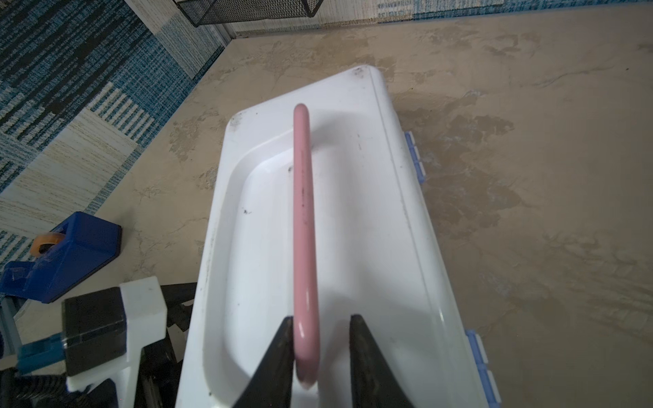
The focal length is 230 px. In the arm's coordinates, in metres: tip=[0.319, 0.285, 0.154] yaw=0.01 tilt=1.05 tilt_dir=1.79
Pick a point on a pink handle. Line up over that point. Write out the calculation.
Pink handle: pixel (303, 212)
Going straight down, the gripper lands at: (329, 334)
Gap right in the image ≈ 0.004 m
Gap up in the image ≈ 0.036 m
Image right, in the arm's axes = (cos(yaw), sin(yaw)) = (cos(0.01), sin(0.01)) = (1.000, 0.010)
Image up, in the arm's axes = (-sin(yaw), cos(yaw)) = (-0.010, 1.000)
Move = gap right · image right + gap up · image up = 0.004 · (1.000, 0.010) + 0.036 · (-0.010, 1.000) = (0.004, 0.036) m
New position = tip + move = (0.319, 0.285) + (0.004, 0.036) = (0.323, 0.321) m
Distance to move = √(0.004² + 0.036²) = 0.036 m
Lined up before moving (within 0.02 m)? 0.036 ≥ 0.02, so no
